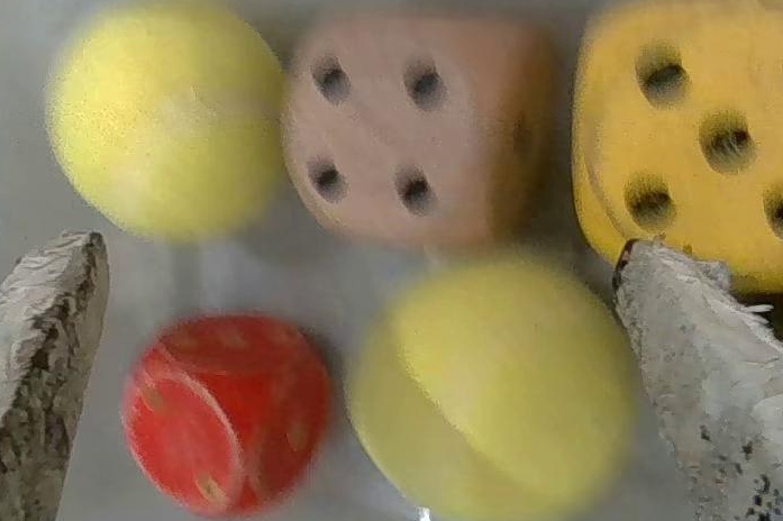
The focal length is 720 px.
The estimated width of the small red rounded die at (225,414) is 2.5in.
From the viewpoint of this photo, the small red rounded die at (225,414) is 8.2in away.
